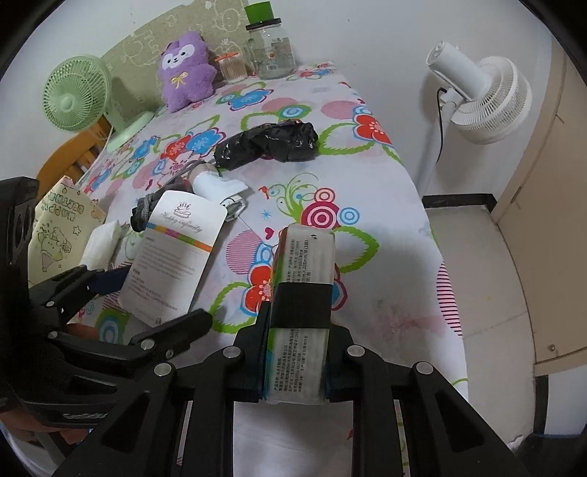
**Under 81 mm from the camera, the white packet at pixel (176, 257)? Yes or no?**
No

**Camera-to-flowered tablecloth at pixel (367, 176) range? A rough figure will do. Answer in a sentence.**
The flowered tablecloth at pixel (367, 176) sits about 182 mm away.

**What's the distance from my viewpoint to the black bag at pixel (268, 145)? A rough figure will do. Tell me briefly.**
Approximately 195 mm.

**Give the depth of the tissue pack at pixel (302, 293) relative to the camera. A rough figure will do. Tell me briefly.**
About 86 mm.

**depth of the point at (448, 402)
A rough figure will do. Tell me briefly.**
Around 47 mm.

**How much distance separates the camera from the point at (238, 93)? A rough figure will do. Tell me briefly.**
About 364 mm from the camera.

